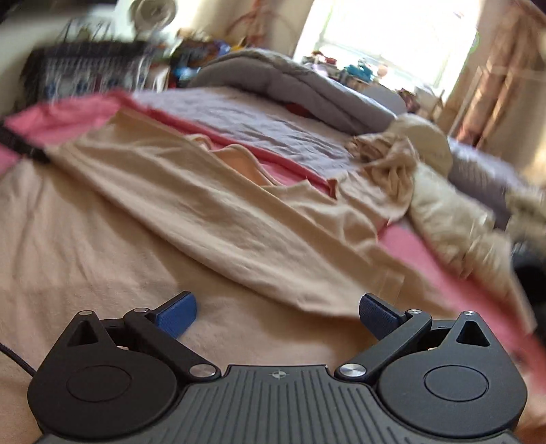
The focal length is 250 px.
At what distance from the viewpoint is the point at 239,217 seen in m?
0.197

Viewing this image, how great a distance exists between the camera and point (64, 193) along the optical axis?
5.87 inches

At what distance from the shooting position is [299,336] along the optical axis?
0.444 feet

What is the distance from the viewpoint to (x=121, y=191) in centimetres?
17.5

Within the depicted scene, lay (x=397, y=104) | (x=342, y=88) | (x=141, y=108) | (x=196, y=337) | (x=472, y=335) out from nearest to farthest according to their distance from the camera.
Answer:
1. (x=472, y=335)
2. (x=196, y=337)
3. (x=141, y=108)
4. (x=342, y=88)
5. (x=397, y=104)

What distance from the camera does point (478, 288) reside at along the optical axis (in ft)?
0.997

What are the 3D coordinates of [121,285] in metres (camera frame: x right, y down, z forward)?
(-0.085, 0.027, 0.118)

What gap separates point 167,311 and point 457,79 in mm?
2485

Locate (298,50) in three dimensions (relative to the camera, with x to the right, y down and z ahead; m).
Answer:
(0.181, -1.713, 1.892)

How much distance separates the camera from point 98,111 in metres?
0.302

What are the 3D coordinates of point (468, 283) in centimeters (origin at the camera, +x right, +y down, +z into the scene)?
(28.4, 7.1, 30.0)

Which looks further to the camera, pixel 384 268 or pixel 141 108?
pixel 141 108

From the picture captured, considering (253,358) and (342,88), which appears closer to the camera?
(253,358)

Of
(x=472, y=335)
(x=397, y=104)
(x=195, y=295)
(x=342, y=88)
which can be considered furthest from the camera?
(x=397, y=104)

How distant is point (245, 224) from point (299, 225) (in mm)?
47

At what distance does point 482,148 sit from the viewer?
144.9 centimetres

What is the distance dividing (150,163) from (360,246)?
0.657 feet

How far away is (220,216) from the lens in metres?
0.191

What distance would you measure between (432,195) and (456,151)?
50.3cm

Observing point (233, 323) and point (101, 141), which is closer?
point (233, 323)

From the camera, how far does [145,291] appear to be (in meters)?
0.122

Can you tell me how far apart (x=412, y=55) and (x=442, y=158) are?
91.23 inches

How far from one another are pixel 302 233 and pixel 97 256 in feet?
0.506
